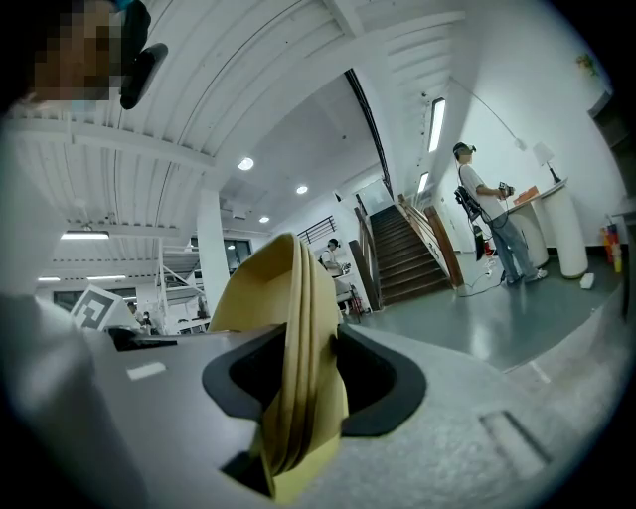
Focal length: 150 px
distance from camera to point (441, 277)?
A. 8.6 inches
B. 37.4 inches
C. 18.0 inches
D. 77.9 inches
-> D.
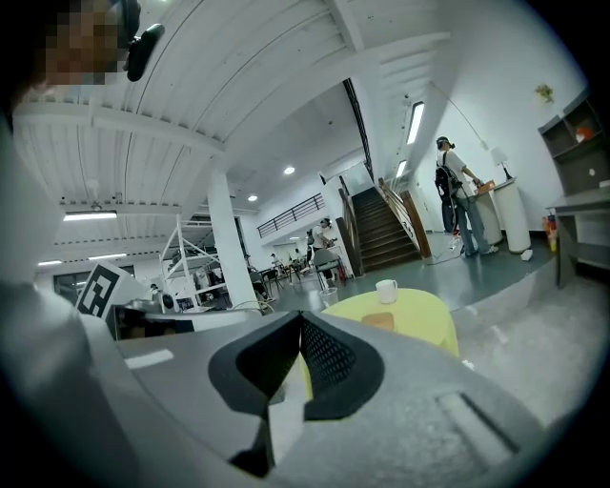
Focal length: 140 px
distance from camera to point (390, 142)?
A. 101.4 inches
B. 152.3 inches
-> A.
